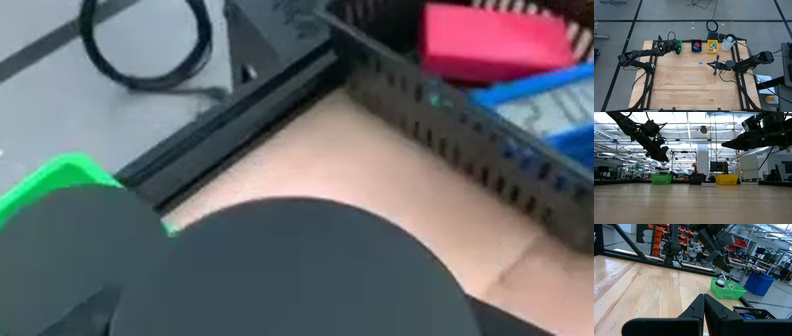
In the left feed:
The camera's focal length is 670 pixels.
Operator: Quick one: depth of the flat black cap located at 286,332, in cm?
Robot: Approximately 7.9 cm
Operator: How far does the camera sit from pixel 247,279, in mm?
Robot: Approximately 83 mm
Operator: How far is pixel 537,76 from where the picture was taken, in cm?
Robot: Approximately 28.5 cm
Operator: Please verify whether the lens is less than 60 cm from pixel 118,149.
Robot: Nope
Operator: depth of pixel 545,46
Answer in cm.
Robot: Approximately 30.3 cm
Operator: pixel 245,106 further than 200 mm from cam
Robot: Yep
